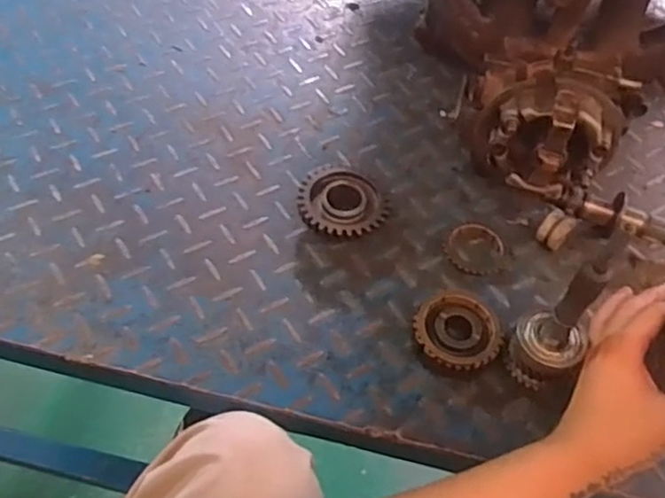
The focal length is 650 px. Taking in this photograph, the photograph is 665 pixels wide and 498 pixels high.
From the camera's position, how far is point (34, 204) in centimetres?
57.9

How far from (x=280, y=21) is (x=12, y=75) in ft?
0.97

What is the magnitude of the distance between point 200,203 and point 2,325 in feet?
0.63

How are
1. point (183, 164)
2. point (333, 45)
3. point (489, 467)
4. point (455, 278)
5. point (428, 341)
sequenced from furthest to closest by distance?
1. point (333, 45)
2. point (183, 164)
3. point (455, 278)
4. point (428, 341)
5. point (489, 467)

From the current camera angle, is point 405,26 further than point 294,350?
Yes

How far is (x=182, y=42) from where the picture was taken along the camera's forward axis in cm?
73.3

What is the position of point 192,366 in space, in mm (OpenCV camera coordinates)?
(-108, 91, 500)

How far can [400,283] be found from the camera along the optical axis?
0.55 m

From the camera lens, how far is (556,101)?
516mm

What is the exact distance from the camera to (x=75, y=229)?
570 millimetres

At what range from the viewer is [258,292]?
0.54 metres

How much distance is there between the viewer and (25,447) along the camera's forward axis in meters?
1.03

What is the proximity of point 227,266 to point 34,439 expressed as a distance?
687 mm

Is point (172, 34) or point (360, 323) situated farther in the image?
point (172, 34)

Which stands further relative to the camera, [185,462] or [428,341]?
[428,341]

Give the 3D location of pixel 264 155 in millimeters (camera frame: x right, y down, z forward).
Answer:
(-66, -91, 629)

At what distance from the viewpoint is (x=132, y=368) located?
1.649ft

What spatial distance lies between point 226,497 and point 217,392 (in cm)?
11.9

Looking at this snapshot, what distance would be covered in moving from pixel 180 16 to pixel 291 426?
0.52 meters

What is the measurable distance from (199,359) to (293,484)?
0.14 meters

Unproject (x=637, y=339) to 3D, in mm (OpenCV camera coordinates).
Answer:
(206, 62, 439)

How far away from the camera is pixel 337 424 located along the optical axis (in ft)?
1.55

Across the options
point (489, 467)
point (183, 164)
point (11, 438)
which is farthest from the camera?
point (11, 438)
